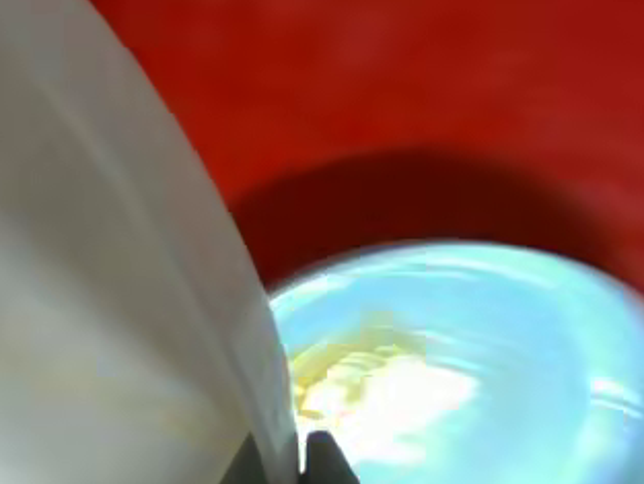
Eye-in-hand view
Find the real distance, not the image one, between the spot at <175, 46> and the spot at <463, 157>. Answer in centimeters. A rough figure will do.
8
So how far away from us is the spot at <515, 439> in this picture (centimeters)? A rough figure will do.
24
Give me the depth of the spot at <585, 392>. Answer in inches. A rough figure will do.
9
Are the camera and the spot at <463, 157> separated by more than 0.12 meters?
yes
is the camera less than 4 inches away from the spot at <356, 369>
no
